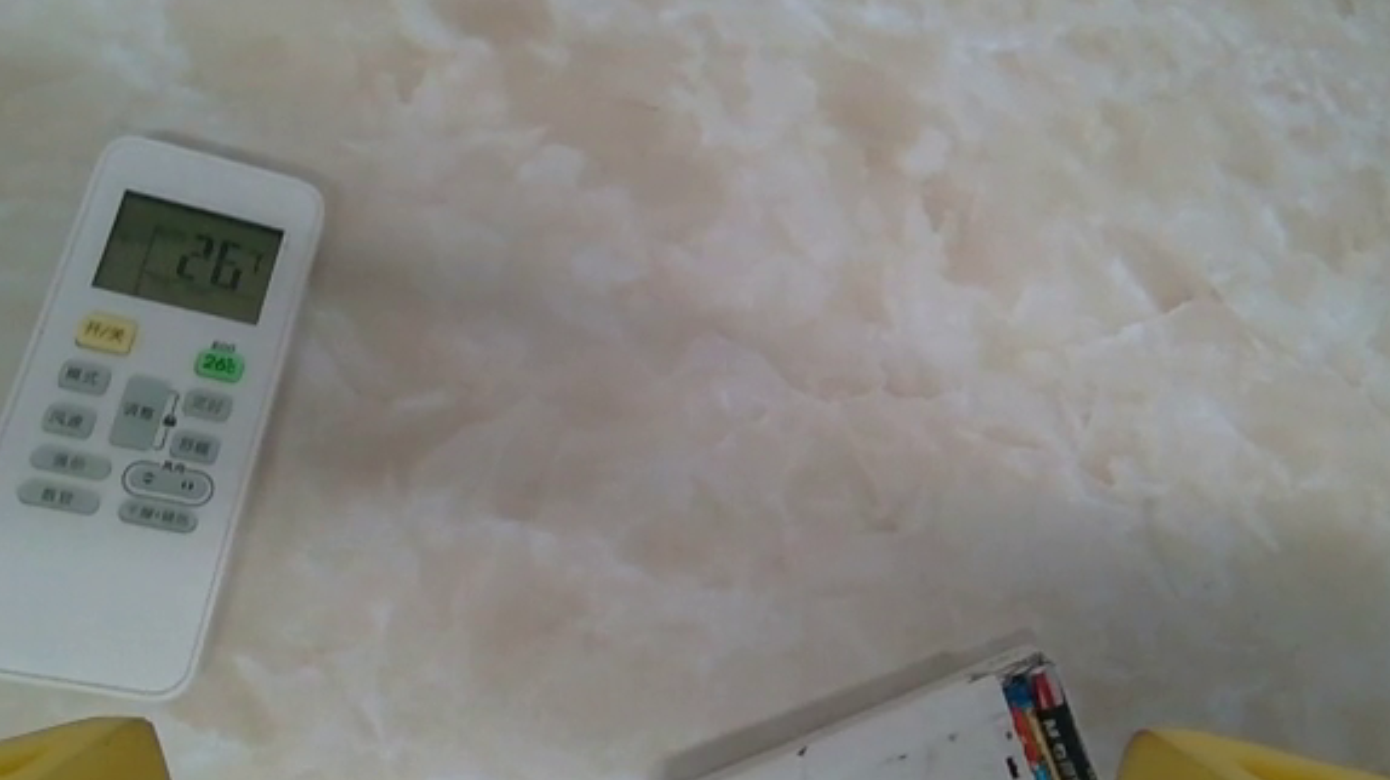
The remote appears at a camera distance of 20 centimeters.
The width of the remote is 5 centimeters.
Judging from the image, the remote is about 13 centimeters long.
